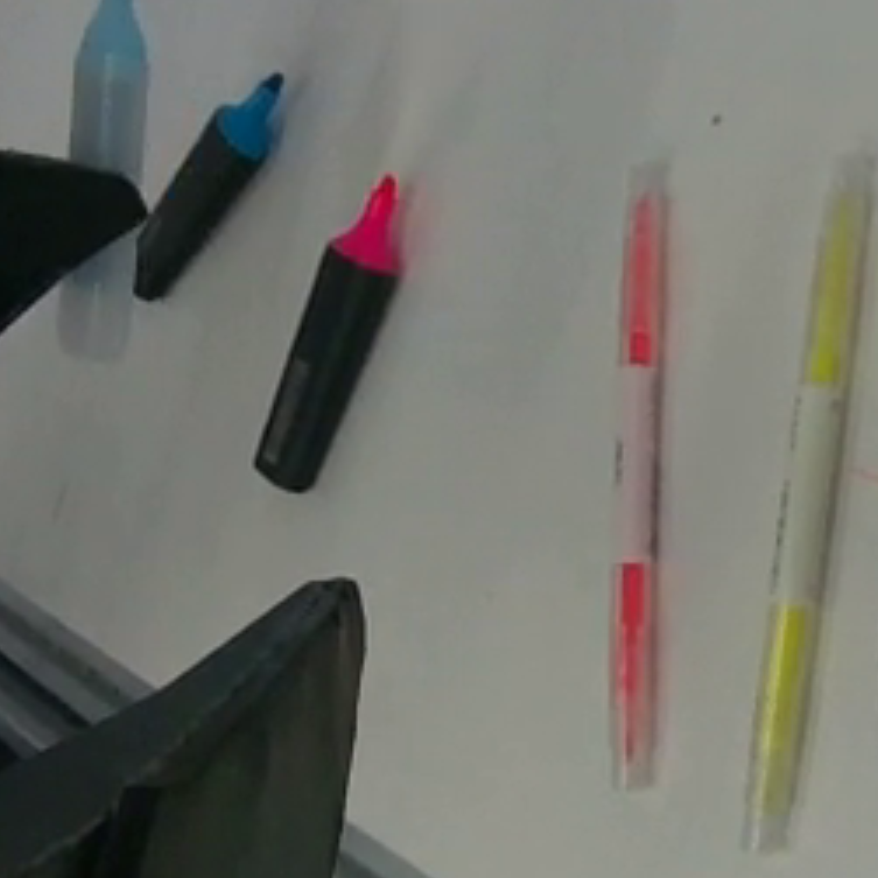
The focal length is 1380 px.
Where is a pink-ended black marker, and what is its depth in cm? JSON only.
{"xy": [362, 267], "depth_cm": 40.0}
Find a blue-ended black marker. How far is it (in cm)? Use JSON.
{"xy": [229, 152], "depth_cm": 45.8}
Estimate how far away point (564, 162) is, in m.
0.372
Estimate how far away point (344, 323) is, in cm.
40.3
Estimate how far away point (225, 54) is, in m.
0.495
